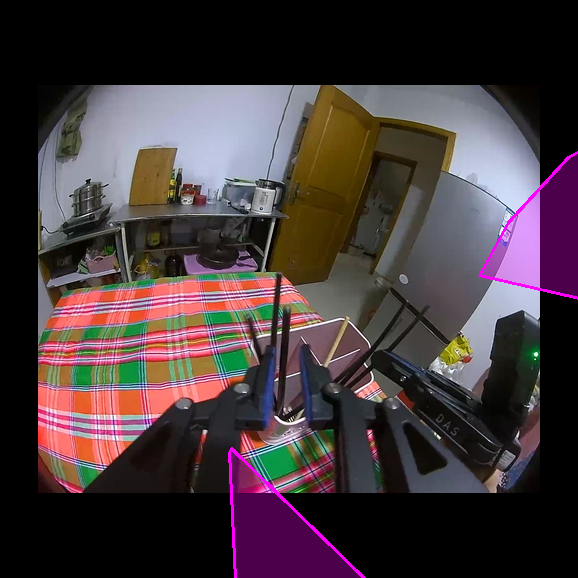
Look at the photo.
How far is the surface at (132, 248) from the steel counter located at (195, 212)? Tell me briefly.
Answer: Around 57.0 cm, point to point.
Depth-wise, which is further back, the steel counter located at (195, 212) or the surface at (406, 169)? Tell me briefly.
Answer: It's the surface at (406, 169).
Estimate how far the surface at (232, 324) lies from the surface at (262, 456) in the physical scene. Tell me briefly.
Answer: My estimate is 25.5 cm.
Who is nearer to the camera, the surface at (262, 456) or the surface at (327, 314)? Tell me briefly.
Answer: The surface at (262, 456) is closer.
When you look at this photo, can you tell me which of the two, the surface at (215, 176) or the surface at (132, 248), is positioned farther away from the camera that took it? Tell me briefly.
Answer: My answer is the surface at (215, 176).
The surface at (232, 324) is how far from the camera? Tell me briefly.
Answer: Maybe 37.9 cm.
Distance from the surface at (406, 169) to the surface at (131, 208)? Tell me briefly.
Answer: I'd say 348.5 cm.
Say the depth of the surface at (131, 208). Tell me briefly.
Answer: I'd say 87.9 cm.
